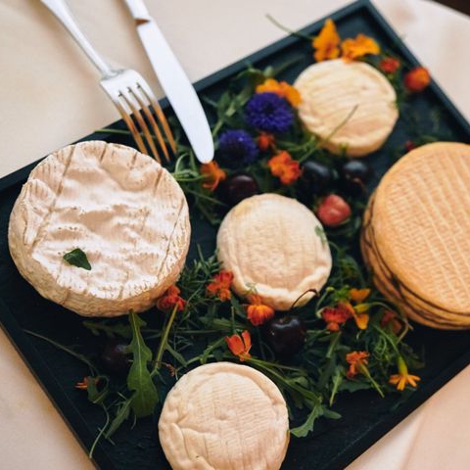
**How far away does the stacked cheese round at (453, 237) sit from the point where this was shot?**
Estimated at 61.3 cm.

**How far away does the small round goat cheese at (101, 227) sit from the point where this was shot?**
Estimated at 55.0 cm.

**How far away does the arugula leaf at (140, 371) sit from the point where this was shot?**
Estimated at 54.9 cm.

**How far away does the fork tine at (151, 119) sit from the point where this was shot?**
Estimated at 59.9 cm.

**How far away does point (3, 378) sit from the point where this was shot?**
Estimated at 55.0 cm.

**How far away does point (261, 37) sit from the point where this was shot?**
Estimated at 67.5 cm.

